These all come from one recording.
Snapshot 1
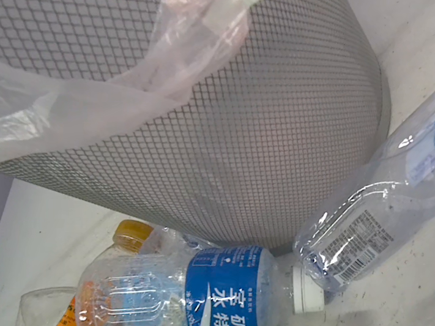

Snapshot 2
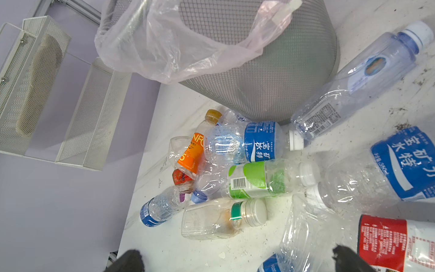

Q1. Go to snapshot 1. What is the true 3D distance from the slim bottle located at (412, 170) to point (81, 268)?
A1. Roughly 437 mm.

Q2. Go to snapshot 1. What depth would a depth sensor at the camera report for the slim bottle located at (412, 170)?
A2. It's about 230 mm away.

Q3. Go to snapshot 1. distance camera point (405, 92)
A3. About 315 mm.

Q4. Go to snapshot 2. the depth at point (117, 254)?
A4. Looks like 726 mm.

